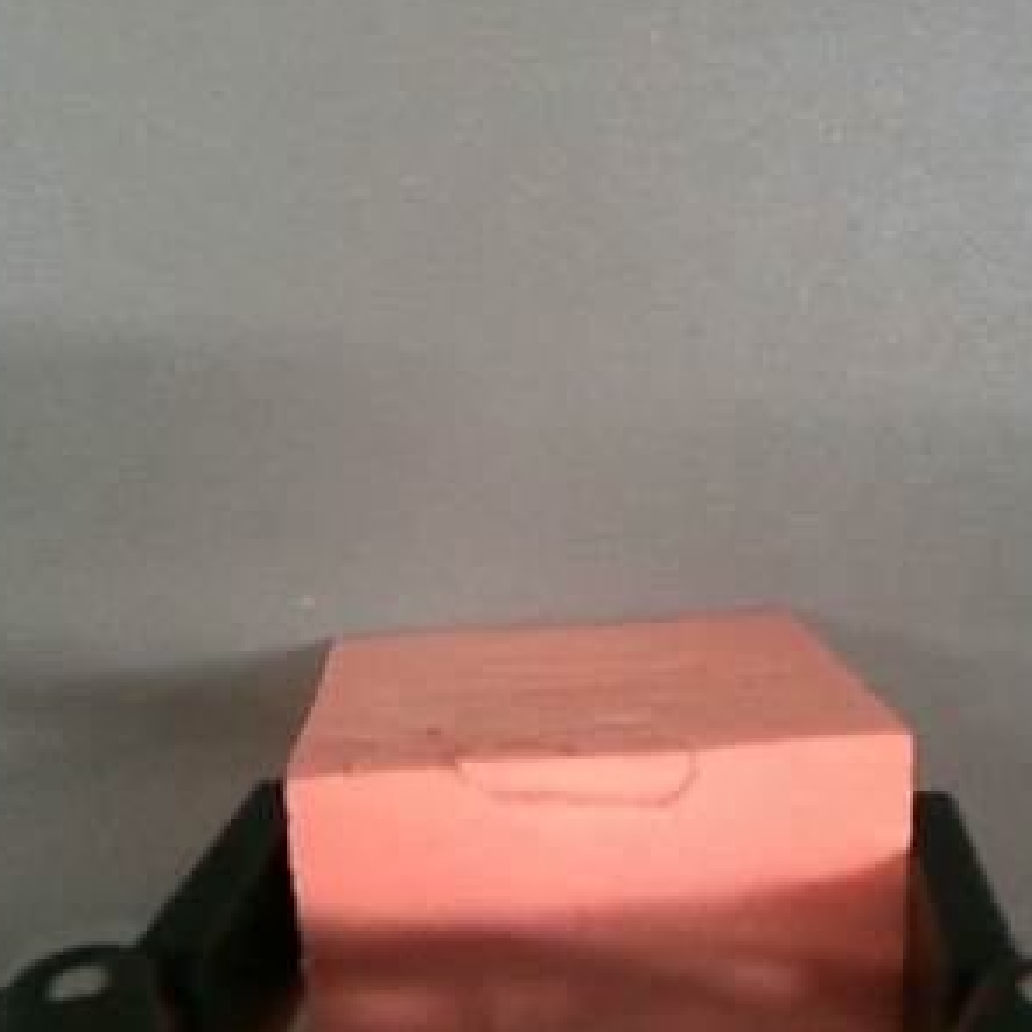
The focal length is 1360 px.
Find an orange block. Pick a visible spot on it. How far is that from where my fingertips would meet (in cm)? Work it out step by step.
Where the fingertips would meet: pixel (604, 898), depth ≈ 16.4 cm
Orange block: pixel (596, 858), depth ≈ 13.0 cm
Ahead = object depth - fingertip depth = 13.0 - 16.4 = -3.4 cm
Right of the fingertips ≈ 0.1 cm
Down from the fingertips ≈ -1.7 cm
Distance = √(ahead² + right² + down²) = √((-3.4)² + 0.1² + (-1.7)²) = 3.8 cm
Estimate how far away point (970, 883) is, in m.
0.133
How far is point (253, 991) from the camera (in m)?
0.136
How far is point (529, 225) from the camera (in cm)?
17.8
